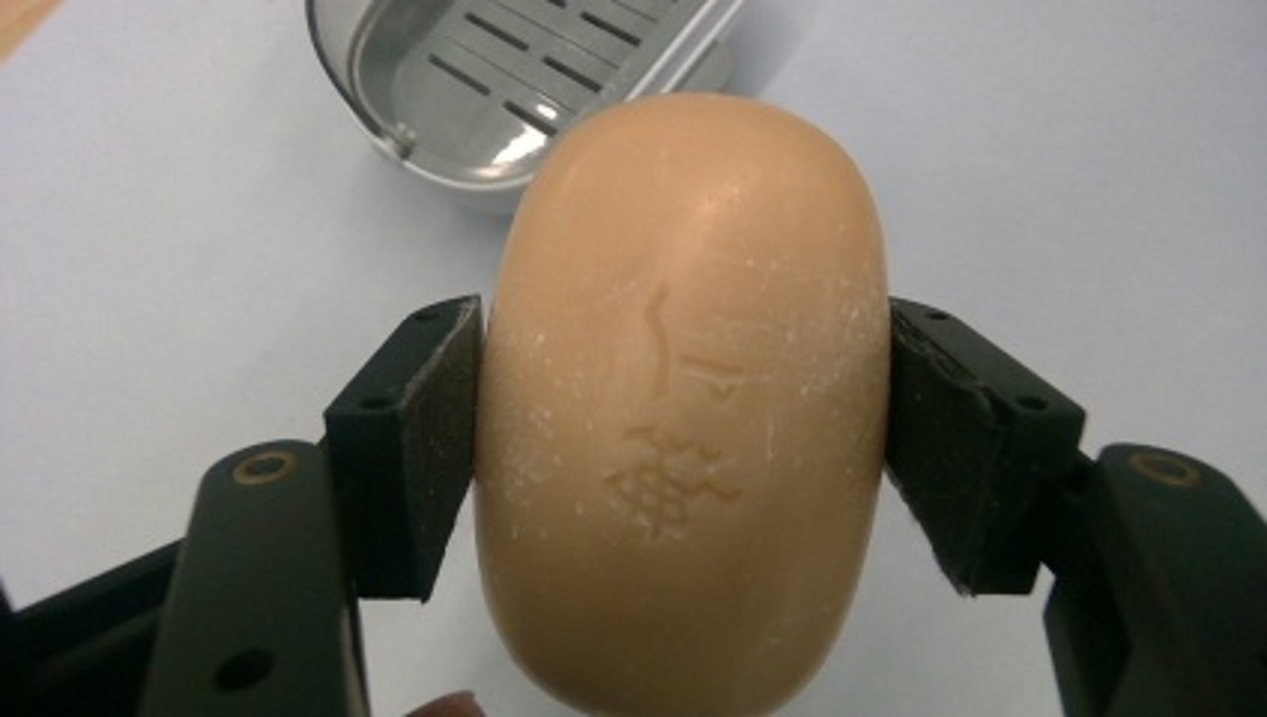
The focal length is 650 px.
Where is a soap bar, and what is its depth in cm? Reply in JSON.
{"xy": [682, 374], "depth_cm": 8.0}
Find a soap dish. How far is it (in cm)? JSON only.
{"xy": [467, 79], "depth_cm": 17.9}
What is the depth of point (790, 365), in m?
0.083
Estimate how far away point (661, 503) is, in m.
0.080
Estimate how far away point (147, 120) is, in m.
0.213
